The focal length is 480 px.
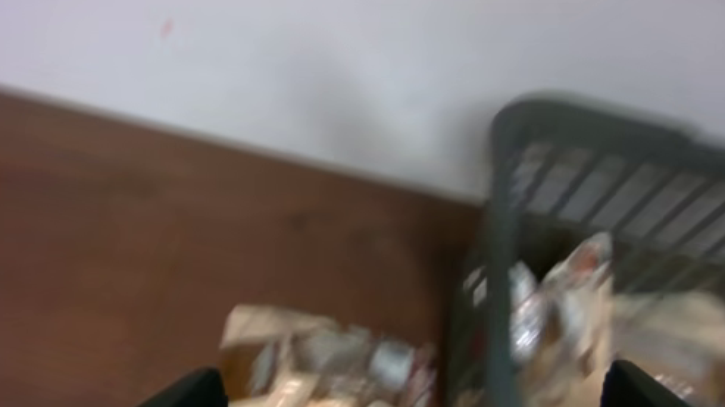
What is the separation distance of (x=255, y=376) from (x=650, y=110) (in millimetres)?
491

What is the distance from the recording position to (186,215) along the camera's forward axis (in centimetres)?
59.9

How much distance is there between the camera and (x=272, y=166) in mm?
660

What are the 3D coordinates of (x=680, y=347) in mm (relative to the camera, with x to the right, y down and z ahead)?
(342, 155, 489)

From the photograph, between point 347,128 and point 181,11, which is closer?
point 181,11

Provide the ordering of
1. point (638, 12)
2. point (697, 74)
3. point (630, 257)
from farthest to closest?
point (630, 257), point (697, 74), point (638, 12)

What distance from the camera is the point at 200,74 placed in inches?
22.98

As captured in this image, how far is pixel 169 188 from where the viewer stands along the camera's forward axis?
618 millimetres

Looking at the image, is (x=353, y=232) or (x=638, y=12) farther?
(x=353, y=232)

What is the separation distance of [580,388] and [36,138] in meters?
0.70

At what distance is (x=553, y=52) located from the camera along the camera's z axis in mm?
465

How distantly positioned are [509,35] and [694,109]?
8.46 inches

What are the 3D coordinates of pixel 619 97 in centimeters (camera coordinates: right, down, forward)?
(26.9, -11.1, 49.0)

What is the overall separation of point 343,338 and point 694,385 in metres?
0.37

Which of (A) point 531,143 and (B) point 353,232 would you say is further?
(B) point 353,232

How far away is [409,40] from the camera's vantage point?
19.27 inches

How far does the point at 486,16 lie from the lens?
451mm

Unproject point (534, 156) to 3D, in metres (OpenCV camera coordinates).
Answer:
(0.151, -0.041, 0.416)

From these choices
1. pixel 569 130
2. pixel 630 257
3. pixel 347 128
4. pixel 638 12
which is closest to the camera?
pixel 569 130

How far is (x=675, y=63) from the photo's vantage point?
1.467ft

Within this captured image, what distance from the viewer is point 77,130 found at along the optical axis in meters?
0.65

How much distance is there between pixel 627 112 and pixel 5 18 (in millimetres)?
709

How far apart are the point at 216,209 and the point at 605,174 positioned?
1.460 ft
